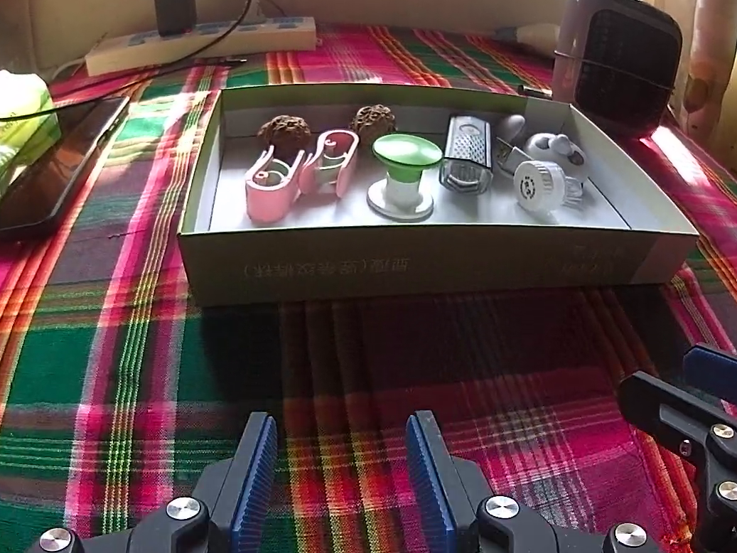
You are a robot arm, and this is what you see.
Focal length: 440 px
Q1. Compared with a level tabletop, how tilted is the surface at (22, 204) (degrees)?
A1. 2

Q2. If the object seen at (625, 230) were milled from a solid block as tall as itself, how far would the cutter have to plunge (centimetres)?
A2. 4

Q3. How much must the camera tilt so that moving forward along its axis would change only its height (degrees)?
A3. 45

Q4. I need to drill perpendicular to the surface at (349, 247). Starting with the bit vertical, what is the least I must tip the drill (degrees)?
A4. 89

